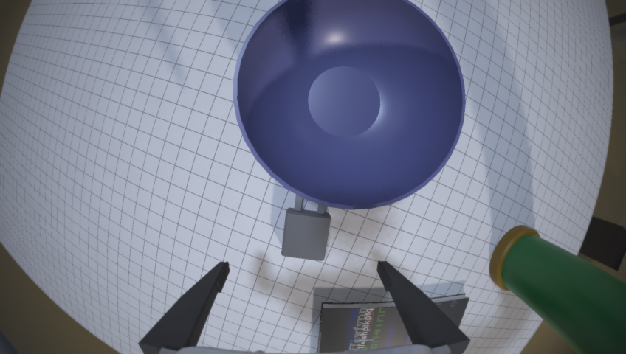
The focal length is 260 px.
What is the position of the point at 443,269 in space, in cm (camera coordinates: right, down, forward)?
(15.4, 10.9, 26.2)

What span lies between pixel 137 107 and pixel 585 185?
65.6 centimetres

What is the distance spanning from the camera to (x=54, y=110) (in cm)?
22.8

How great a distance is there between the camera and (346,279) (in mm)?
261

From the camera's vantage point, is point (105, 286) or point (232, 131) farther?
point (105, 286)

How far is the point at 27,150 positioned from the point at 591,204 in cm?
98.0

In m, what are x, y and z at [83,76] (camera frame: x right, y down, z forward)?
(-0.306, -0.134, 0.224)

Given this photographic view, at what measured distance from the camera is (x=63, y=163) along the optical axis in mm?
239

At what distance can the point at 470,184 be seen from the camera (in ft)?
0.816

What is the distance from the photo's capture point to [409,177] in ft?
0.633

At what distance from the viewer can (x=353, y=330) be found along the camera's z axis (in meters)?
0.257

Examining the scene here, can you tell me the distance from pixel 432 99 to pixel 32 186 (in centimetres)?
58.3

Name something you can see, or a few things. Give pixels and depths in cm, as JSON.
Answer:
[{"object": "charger", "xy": [305, 232], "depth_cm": 23.5}, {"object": "bowl", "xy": [349, 99], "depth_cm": 23.2}, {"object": "book", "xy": [373, 324], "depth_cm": 25.7}]

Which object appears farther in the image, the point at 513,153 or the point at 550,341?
the point at 550,341

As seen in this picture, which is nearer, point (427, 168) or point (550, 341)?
point (427, 168)

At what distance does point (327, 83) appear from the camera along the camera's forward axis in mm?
230

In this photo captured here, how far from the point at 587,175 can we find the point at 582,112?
105 millimetres

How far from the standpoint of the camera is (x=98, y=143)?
23.7cm
